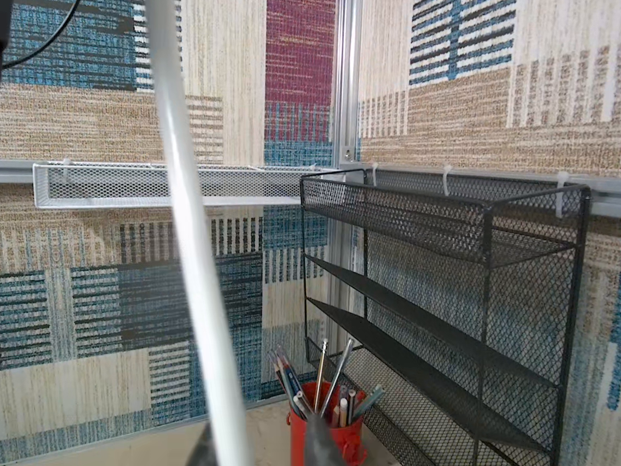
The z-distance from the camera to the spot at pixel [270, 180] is 631 mm.
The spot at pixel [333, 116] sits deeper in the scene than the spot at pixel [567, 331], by 324 mm.
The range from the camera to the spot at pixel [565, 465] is 427 mm.
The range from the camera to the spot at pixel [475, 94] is 478 mm.
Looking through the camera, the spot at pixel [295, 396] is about 451 mm away.
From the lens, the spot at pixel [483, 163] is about 480 mm away.
